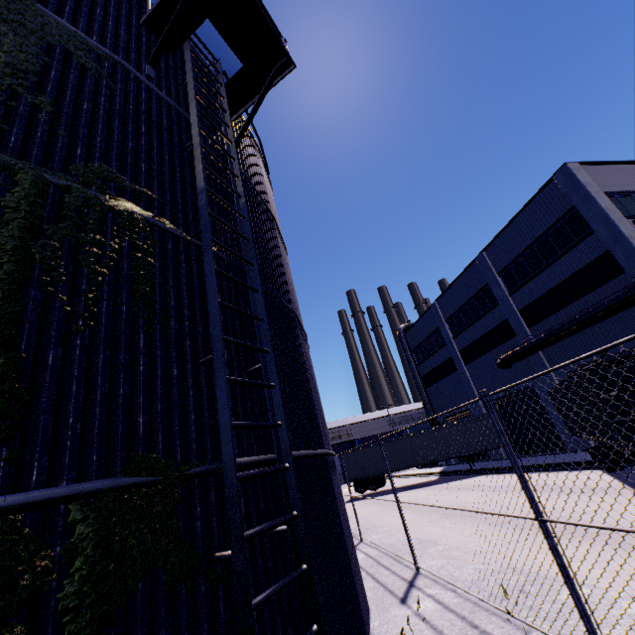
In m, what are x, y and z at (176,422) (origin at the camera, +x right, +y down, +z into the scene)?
(-1.46, 1.08, 3.27)

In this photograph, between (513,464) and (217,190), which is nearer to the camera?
(513,464)

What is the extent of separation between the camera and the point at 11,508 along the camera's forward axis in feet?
6.98

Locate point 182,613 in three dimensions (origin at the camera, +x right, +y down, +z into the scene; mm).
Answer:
(-1113, 2434, 2609)

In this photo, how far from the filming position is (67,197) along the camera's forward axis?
3.31m

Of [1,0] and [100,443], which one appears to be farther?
[1,0]

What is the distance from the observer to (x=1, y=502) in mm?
2107

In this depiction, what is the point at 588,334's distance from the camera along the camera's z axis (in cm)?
1864

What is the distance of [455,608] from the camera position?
557 cm

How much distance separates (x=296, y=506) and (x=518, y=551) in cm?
728

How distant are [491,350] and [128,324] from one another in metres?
28.1

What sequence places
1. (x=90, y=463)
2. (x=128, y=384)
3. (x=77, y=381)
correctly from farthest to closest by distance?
(x=128, y=384) > (x=77, y=381) > (x=90, y=463)

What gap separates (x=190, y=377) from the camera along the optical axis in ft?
11.9

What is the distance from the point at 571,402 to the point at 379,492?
1850 centimetres

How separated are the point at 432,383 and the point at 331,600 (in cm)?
3351

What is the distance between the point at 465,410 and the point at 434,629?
28502 mm

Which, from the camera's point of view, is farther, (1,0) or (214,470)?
(1,0)

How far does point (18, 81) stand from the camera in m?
3.48

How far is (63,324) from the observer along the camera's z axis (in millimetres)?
2857

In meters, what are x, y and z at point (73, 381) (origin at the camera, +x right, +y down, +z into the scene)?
(-2.09, 0.55, 2.72)

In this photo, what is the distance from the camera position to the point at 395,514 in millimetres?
15828

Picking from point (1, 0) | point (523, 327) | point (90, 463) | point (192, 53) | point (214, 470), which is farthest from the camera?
point (523, 327)

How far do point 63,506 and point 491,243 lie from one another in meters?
28.0
